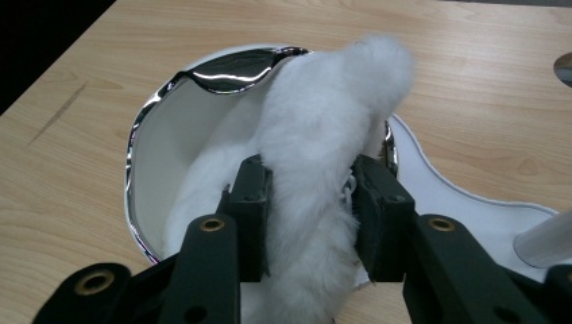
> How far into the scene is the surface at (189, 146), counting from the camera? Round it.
Roughly 18 cm from the viewpoint.
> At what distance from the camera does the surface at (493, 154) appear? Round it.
Roughly 22 cm.
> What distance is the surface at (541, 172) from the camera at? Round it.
20 cm.
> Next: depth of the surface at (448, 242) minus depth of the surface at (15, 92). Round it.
Approximately -59 cm.
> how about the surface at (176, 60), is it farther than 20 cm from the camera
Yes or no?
yes
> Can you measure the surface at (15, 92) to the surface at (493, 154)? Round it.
~89 cm
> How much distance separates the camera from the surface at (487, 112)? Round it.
Maybe 23 cm.
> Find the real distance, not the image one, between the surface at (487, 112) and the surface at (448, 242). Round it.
Around 22 cm.
